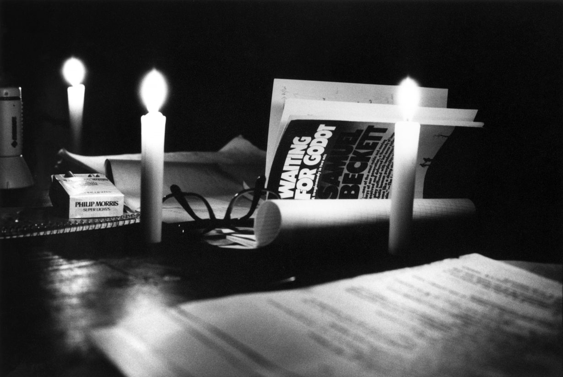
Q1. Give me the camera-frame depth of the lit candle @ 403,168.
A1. 30.2 inches or so.

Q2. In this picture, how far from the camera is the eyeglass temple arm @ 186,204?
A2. Roughly 33.1 inches from the viewpoint.

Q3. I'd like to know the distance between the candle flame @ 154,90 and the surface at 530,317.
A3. Roughly 15.6 inches.

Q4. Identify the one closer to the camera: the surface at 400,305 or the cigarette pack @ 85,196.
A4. Pretty sure it's the surface at 400,305.

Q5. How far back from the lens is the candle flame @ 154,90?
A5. Roughly 31.0 inches.

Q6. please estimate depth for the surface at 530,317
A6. I'd estimate 24.4 inches.

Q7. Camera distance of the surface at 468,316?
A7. That's 24.3 inches.

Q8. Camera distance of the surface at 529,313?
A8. 24.6 inches from the camera.

